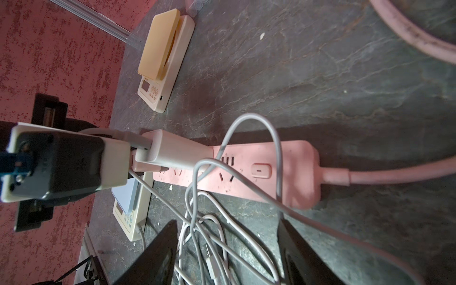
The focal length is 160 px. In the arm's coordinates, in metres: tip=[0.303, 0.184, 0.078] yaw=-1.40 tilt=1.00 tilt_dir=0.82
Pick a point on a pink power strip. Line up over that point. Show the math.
Pink power strip: pixel (250, 158)
Going straight down, the gripper lands at: (277, 216)
Error right in the picture ≈ -0.006 m
Error up in the picture ≈ 0.046 m
Picture right, in the arm's axes = (cos(yaw), sin(yaw)) = (cos(-1.40), sin(-1.40)) = (0.170, -0.985)
Picture up, in the arm's axes = (-sin(yaw), cos(yaw)) = (0.985, 0.170)
Move = error right × picture right + error up × picture up = -0.006 × (0.170, -0.985) + 0.046 × (0.985, 0.170) = (0.044, 0.014) m
New position = tip + move = (0.303, 0.184) + (0.044, 0.014) = (0.347, 0.198) m
Length of the move = √(0.044² + 0.014²) = 0.046 m
Lined up before moving (within 0.02 m)? 0.046 ≥ 0.02, so no
